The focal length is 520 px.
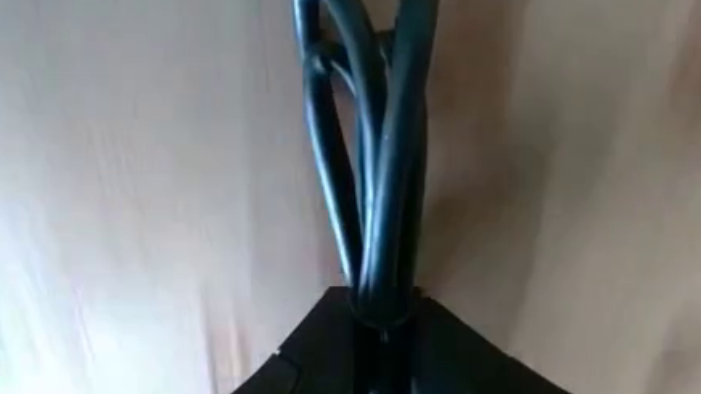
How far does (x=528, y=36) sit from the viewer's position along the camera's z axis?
0.271ft

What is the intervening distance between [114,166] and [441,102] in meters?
0.061

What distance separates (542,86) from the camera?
0.086 meters

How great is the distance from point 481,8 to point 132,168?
0.221 ft

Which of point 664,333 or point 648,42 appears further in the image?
point 664,333

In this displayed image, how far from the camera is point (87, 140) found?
0.314 ft

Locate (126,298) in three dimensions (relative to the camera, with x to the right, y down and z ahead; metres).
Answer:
(-0.050, 0.023, 0.113)

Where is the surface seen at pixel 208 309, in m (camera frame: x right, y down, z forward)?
(-0.032, 0.025, 0.113)

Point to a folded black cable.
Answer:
(368, 131)

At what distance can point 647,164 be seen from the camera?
9.1 cm

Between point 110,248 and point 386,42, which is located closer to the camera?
point 386,42

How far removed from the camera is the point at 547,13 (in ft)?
0.265

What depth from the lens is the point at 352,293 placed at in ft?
0.294

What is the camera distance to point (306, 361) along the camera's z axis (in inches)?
2.82

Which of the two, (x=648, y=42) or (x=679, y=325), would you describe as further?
(x=679, y=325)

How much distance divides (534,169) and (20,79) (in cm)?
9.2

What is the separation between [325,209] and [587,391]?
0.074m

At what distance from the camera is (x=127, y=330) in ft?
0.386
